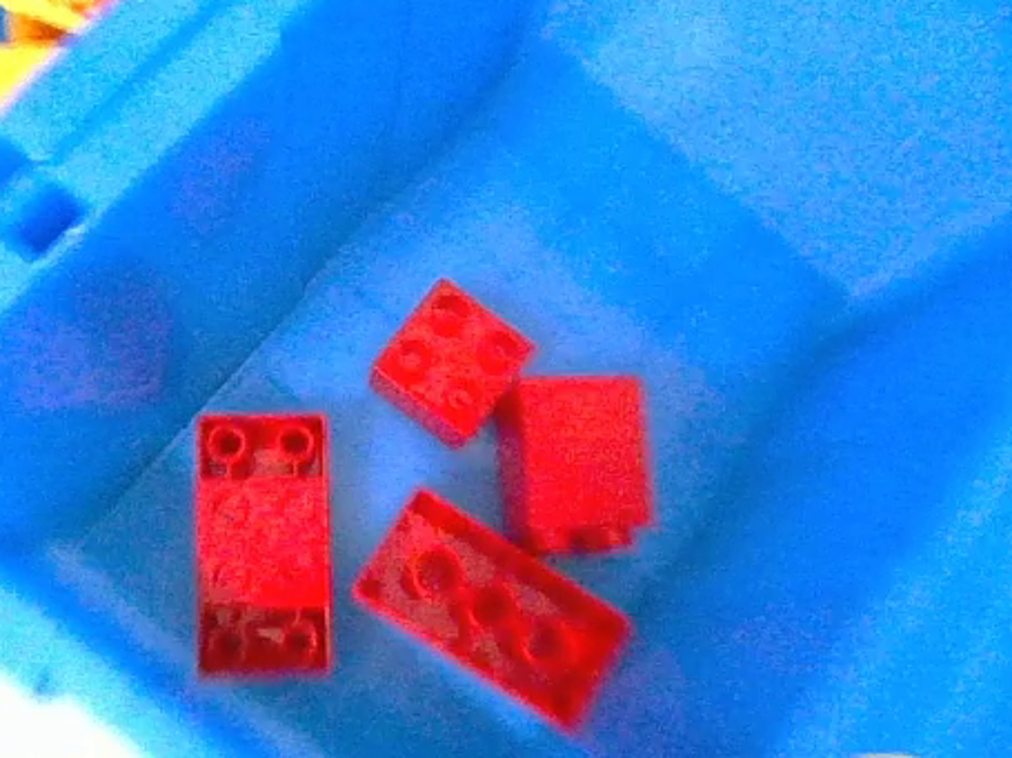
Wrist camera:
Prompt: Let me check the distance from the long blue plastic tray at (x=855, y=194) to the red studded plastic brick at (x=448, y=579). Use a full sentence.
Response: A string stretched from the long blue plastic tray at (x=855, y=194) to the red studded plastic brick at (x=448, y=579) would measure 0.150 meters.

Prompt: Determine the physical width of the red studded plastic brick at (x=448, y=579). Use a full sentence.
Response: The red studded plastic brick at (x=448, y=579) measures 0.031 meters across.

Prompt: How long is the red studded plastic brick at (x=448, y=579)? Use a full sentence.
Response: Based on the photo, the length of the red studded plastic brick at (x=448, y=579) is estimated at 0.064 meters.

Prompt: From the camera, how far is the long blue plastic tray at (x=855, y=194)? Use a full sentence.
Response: From the viewpoint of this photo, the long blue plastic tray at (x=855, y=194) is 0.234 meters away.

